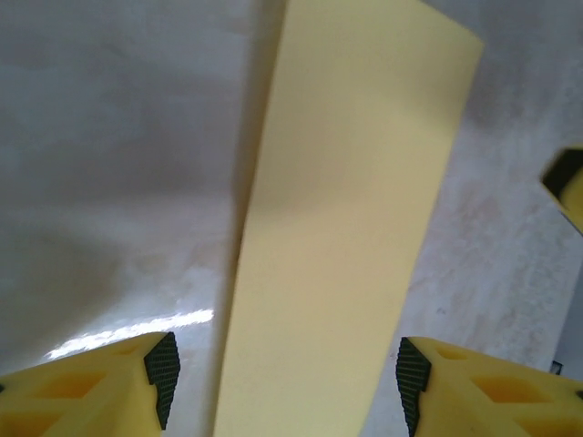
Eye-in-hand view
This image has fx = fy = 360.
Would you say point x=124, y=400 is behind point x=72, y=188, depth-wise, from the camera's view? no
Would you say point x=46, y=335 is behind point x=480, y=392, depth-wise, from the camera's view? yes
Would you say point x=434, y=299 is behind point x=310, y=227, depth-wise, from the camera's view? yes
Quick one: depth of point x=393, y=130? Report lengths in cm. 16.6
